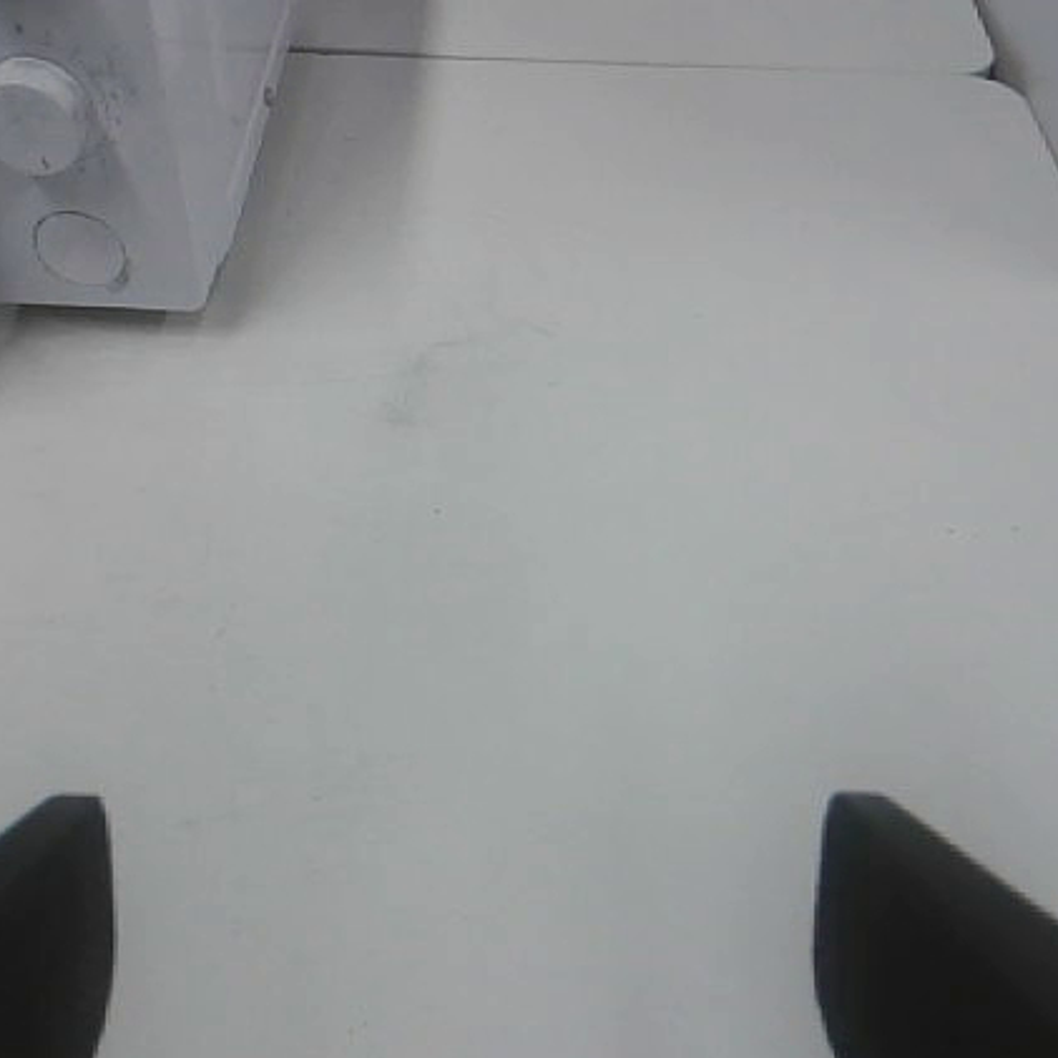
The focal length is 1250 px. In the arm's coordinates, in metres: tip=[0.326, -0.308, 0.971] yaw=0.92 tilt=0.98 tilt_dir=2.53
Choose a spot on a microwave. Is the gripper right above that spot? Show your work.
Microwave: at (144, 129)
Where the gripper would land: below the picture
Gap right in the picture ≈ -0.119 m
Gap up in the picture ≈ 0.347 m
Picture right, in the arm's axes = (cos(yaw), sin(yaw)) = (cos(0.92), sin(0.92)) = (0.606, 0.796)
Picture up, in the arm's axes = (-sin(yaw), cos(yaw)) = (-0.796, 0.606)
Move = gap right · picture right + gap up · picture up = -0.119 · (0.606, 0.796) + 0.347 · (-0.796, 0.606) = (-0.348, 0.116) m
Target = tip + move = (0.326, -0.308) + (-0.348, 0.116) = (-0.022, -0.192) m
Length of the move = √((-0.348)² + 0.116²) = 0.367 m
Lined up (within 0.02 m)? 0.367 ≥ 0.02, so no
